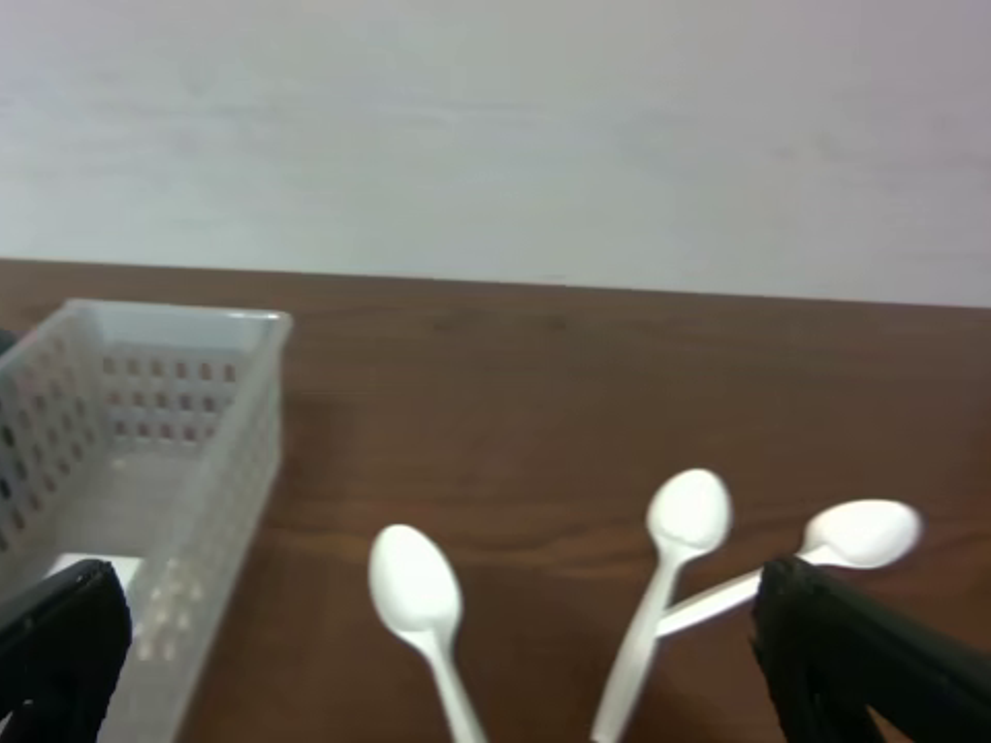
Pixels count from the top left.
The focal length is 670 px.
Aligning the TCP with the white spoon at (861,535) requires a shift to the right.
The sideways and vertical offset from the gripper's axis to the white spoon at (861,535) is 8.5 inches to the right and 5.6 inches down.
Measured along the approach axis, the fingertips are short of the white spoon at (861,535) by 7.8 inches.
